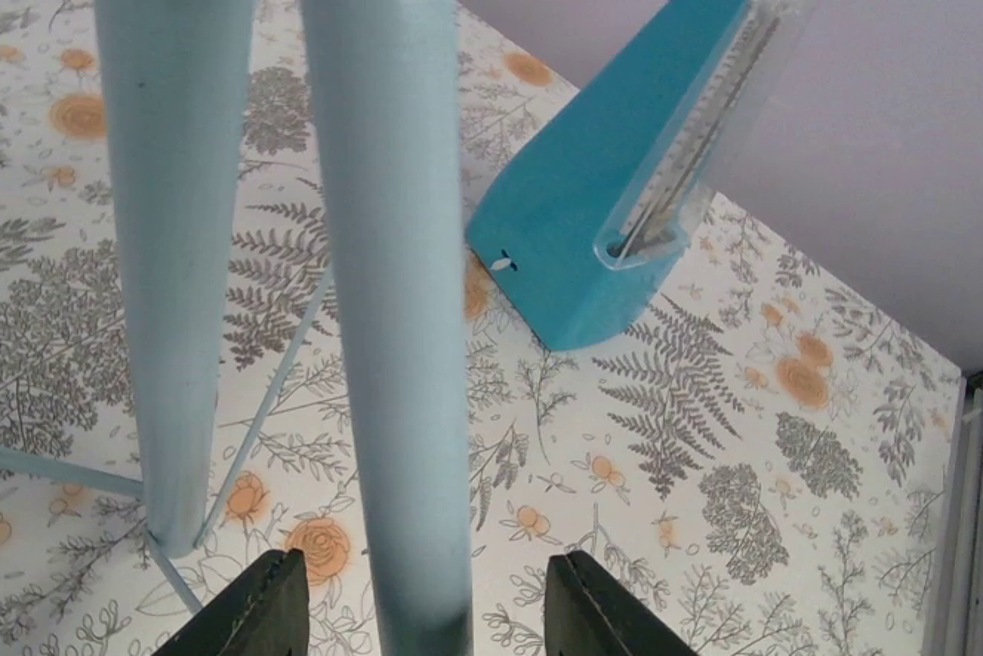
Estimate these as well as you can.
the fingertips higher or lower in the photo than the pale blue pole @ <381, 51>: lower
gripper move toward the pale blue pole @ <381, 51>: 0.2 inches left / 2.8 inches up / 0.5 inches back
